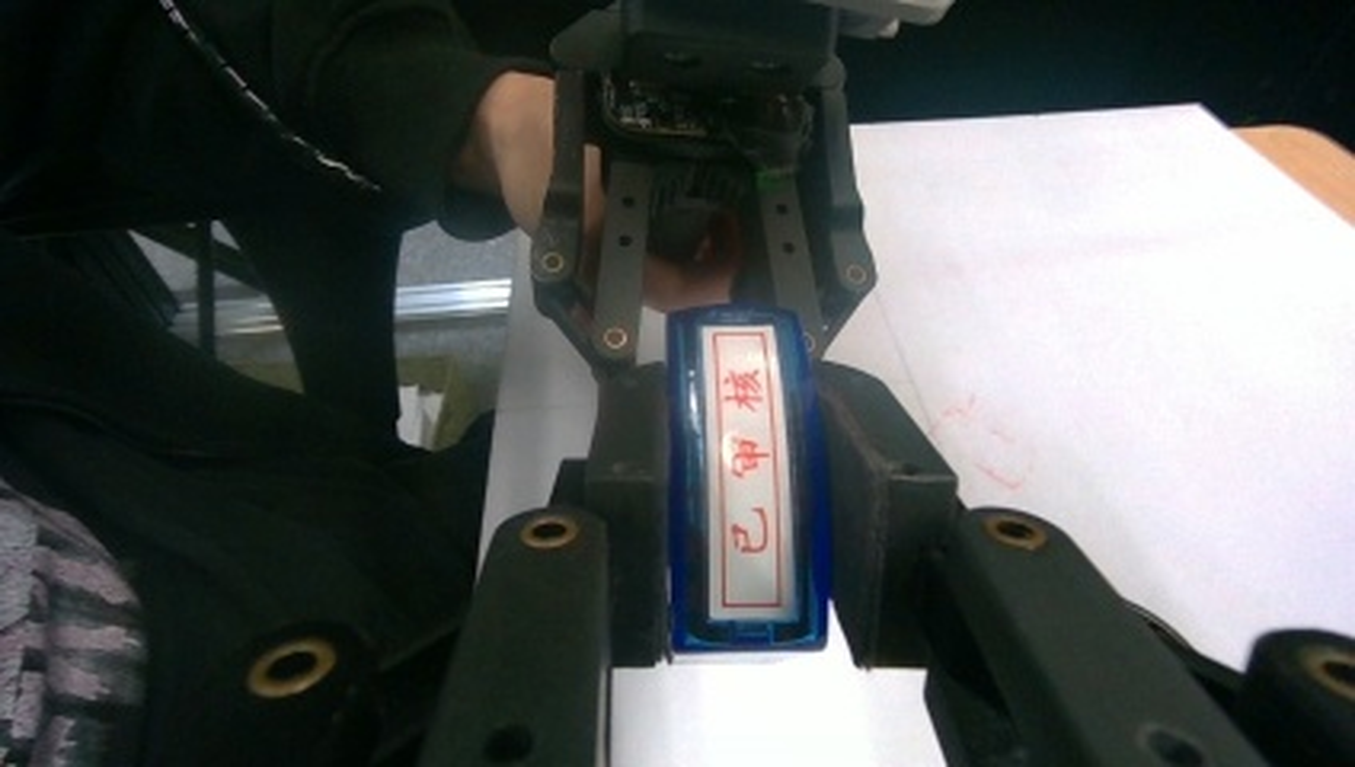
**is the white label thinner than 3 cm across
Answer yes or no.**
yes

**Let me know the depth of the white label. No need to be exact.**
9 cm

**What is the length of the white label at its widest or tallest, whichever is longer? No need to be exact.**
4 cm

